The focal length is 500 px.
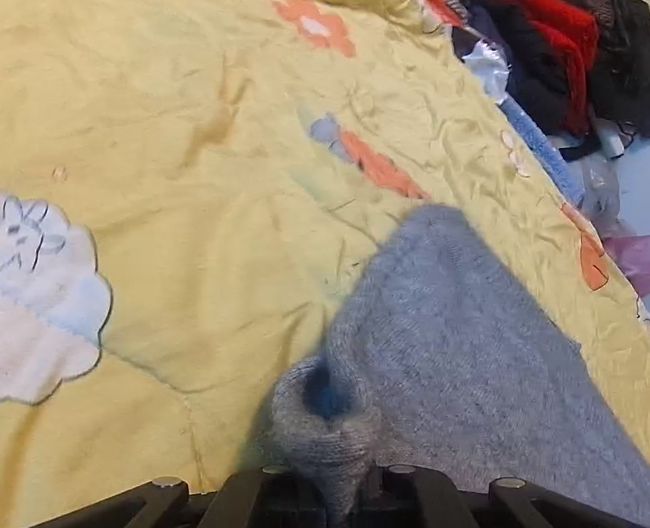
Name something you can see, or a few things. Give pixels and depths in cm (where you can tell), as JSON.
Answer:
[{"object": "quilt", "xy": [78, 116], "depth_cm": 17.5}, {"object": "sweater", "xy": [325, 435]}]

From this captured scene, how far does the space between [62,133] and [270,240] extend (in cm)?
9.4

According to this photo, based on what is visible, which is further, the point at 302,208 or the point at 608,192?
the point at 608,192

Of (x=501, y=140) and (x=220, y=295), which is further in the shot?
(x=501, y=140)

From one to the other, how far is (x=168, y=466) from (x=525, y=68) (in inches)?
65.89

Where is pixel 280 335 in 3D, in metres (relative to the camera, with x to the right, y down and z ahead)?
(-0.016, 0.025, 0.175)

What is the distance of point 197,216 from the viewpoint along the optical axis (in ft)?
0.602

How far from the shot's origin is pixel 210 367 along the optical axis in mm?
148

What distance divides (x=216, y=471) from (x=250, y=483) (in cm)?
4.1

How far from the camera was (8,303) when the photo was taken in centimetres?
11.9

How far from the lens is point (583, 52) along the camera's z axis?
1444 millimetres

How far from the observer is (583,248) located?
1.738 feet

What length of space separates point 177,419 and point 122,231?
0.067m

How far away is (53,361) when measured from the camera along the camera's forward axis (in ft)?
0.387

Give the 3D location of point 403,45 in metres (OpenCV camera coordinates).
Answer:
(0.088, -0.257, 0.539)

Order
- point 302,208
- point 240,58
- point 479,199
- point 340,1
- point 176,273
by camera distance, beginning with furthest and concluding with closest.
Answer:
point 340,1, point 479,199, point 240,58, point 302,208, point 176,273

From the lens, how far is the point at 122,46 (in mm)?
221

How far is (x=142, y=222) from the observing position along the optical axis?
0.165 metres
